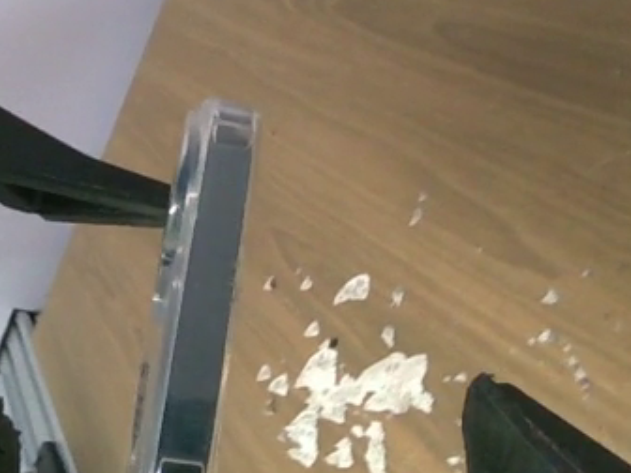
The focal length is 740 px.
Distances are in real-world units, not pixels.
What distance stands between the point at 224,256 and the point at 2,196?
118mm

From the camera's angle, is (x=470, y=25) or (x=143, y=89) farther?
(x=143, y=89)

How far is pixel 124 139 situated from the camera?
67.8cm

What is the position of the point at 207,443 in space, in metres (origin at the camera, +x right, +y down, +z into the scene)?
(-0.016, 0.031, 0.111)

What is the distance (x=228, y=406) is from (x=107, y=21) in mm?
455

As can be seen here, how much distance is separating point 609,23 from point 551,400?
0.494ft

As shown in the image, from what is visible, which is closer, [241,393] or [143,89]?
[241,393]

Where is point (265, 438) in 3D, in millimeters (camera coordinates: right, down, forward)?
(-28, 110, 412)

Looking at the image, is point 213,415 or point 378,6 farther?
point 378,6

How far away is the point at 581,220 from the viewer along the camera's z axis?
0.293m

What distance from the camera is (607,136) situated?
11.51 inches

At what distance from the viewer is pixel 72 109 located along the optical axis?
0.743 meters

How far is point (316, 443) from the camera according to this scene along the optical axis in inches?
14.95

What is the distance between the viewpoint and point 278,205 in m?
0.455

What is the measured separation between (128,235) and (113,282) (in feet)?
0.139

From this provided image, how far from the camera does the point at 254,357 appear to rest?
43.8 centimetres

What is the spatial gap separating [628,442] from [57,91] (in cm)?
63.3

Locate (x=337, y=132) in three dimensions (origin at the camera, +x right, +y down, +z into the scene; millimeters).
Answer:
(12, -60, 425)

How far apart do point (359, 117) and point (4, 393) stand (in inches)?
21.77

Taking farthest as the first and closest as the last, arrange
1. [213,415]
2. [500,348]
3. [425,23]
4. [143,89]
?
[143,89] > [425,23] > [500,348] > [213,415]

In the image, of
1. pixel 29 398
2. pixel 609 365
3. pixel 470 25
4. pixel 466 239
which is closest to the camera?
pixel 609 365

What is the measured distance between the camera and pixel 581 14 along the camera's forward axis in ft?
1.027

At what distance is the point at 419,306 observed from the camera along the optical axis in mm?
347
